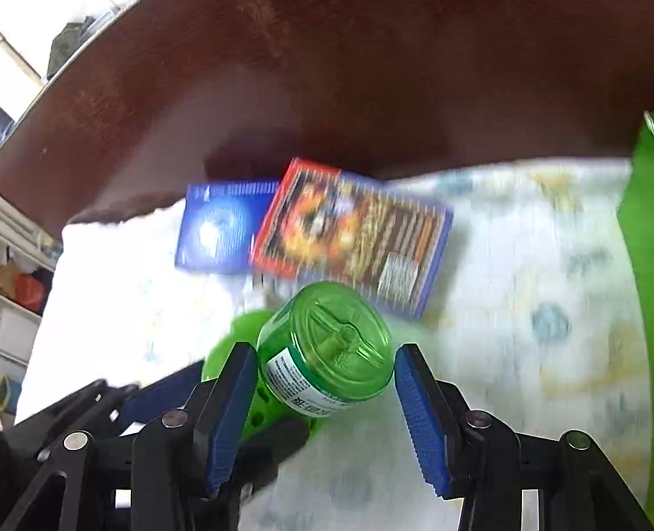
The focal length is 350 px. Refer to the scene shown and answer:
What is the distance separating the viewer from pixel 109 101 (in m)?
0.18

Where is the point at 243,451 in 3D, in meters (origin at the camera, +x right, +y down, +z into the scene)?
(-0.027, 0.061, 0.101)

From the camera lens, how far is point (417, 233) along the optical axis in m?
0.17

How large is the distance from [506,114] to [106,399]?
24.4cm

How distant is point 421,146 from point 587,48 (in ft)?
0.36

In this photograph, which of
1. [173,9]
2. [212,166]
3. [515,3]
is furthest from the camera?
[212,166]

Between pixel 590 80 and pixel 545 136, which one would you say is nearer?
pixel 590 80

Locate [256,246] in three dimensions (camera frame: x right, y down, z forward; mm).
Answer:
(-35, -9, 175)

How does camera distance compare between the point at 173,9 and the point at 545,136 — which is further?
the point at 545,136

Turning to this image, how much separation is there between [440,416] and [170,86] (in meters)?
0.20

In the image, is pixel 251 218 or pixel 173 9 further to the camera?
pixel 251 218

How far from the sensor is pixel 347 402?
111 millimetres

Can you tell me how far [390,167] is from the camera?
0.670 feet

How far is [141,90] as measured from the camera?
17.2 centimetres

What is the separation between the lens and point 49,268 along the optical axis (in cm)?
178.6

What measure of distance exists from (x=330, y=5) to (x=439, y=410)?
0.16 metres

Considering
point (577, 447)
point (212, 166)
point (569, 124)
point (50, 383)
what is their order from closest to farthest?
point (577, 447), point (569, 124), point (212, 166), point (50, 383)

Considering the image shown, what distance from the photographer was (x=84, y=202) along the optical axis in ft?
0.96

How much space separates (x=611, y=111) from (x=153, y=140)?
0.934 feet

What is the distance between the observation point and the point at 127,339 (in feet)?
0.81

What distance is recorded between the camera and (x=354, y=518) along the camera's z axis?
0.451 feet

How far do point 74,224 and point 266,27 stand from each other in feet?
1.12

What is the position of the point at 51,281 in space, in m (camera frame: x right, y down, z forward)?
(-1.818, 0.117, 1.784)
